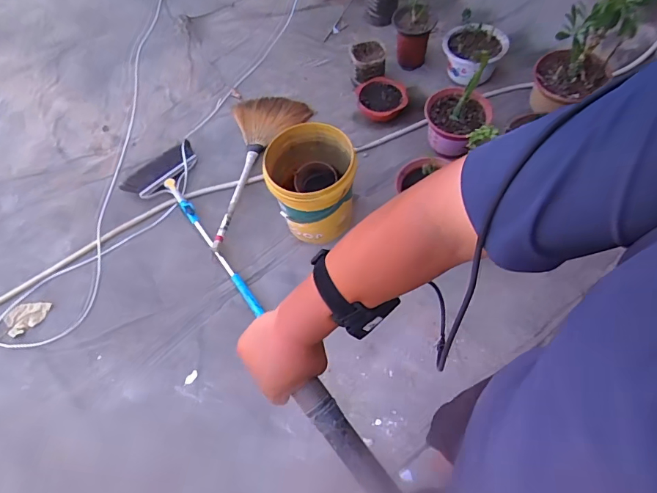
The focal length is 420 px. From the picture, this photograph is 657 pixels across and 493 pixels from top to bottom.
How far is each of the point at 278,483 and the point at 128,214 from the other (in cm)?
121.0

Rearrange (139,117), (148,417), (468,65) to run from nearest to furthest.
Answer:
(148,417), (468,65), (139,117)

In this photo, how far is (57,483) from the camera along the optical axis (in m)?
1.223

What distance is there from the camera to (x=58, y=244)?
1.676 m

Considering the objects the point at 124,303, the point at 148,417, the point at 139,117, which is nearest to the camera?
the point at 148,417

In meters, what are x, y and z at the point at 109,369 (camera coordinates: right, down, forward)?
(-0.711, 0.399, 1.366)

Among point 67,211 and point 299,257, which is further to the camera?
point 67,211

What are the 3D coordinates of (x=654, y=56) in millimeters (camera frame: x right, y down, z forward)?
(1265, -738, 1631)

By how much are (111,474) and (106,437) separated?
0.349 ft

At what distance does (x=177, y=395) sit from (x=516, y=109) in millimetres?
1589

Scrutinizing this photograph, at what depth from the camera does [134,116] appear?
1.872 meters

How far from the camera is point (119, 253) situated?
1.568m

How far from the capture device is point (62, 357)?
55.05 inches

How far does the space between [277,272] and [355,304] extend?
1.049 meters

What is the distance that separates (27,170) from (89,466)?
1.241 meters

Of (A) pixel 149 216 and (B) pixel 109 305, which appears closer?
(B) pixel 109 305

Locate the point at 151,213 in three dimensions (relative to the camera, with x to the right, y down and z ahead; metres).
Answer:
(-0.693, -0.128, 1.643)

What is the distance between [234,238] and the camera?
155.3 cm

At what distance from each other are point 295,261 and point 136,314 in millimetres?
579

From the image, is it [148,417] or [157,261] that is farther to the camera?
[157,261]

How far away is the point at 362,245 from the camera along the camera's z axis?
15.46 inches

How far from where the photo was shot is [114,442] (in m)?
1.277

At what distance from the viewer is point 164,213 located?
1.617 m
